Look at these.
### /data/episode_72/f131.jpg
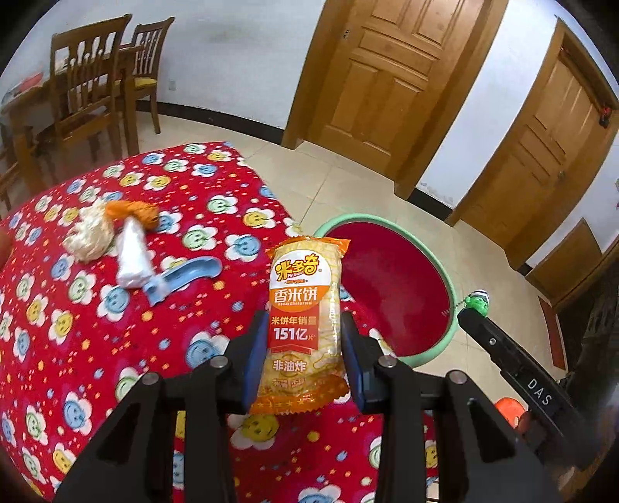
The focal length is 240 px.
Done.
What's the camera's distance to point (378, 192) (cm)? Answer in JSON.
{"answer_cm": 152.3}

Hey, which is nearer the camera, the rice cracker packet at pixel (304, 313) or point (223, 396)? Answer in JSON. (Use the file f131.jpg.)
{"answer": "point (223, 396)"}

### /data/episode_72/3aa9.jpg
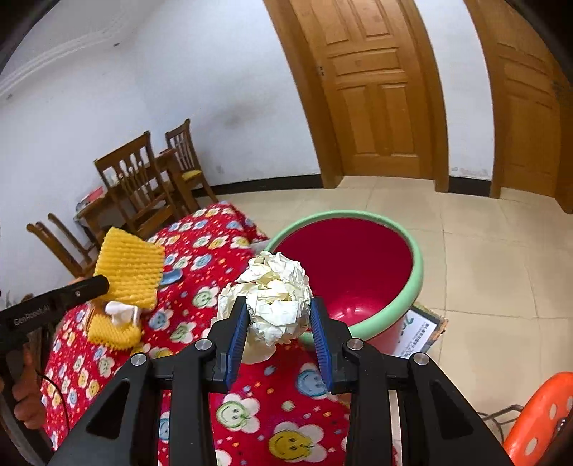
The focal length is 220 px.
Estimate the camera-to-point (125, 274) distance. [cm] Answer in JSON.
{"answer_cm": 18.4}

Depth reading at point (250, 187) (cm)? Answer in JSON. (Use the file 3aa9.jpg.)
{"answer_cm": 214.2}

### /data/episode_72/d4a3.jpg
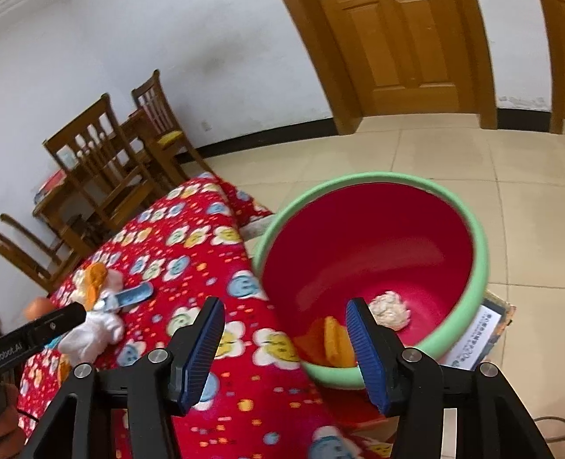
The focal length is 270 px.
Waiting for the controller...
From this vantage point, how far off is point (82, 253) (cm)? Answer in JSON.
{"answer_cm": 110.6}

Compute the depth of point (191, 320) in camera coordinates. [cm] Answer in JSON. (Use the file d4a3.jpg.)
{"answer_cm": 22.9}

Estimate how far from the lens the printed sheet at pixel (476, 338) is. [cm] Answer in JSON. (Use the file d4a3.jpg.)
{"answer_cm": 32.0}

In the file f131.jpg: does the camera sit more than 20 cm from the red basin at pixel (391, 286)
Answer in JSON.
{"answer": true}

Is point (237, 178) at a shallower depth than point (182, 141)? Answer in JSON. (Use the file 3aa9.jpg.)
{"answer": false}

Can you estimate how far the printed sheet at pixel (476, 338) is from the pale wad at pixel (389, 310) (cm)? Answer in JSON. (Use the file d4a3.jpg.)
{"answer_cm": 16.1}

